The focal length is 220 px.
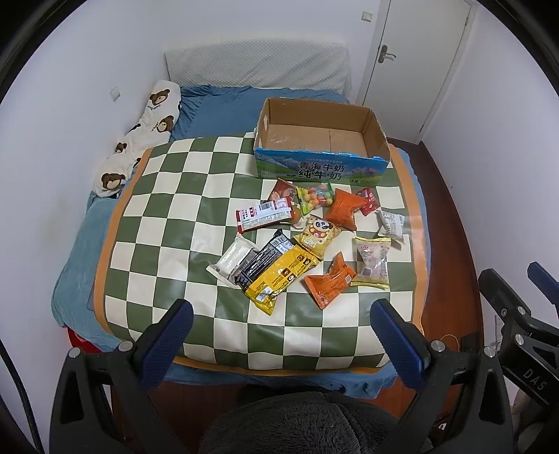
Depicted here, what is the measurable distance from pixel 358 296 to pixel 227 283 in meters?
0.277

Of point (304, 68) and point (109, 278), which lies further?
point (304, 68)

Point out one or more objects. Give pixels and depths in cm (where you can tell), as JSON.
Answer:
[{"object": "checkered mat", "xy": [182, 196], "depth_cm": 50.7}, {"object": "bed", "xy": [217, 105]}, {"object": "cardboard box", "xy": [321, 140], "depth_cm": 56.1}, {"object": "black bar", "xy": [262, 260]}, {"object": "panda packet", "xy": [318, 235], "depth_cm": 46.0}, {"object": "yellow packet", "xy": [281, 276]}]

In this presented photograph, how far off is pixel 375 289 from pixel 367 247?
0.096 m

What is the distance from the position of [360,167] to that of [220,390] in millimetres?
1266

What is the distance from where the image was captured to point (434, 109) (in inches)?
54.04

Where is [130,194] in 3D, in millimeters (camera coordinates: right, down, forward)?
(-456, -131, 523)

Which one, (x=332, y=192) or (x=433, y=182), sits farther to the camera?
(x=433, y=182)

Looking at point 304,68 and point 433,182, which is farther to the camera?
point 433,182

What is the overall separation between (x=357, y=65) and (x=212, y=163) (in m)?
1.503

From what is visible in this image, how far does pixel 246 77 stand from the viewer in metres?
1.244

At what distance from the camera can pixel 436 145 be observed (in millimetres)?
1638

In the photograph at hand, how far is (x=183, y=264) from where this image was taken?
44.6 centimetres

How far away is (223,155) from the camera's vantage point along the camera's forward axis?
54.7 centimetres

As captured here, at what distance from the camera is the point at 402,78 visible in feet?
3.893

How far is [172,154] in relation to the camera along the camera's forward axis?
0.556m

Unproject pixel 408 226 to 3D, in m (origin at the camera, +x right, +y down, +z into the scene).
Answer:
(0.319, -0.029, 0.474)

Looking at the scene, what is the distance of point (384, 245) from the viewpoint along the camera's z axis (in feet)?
1.499
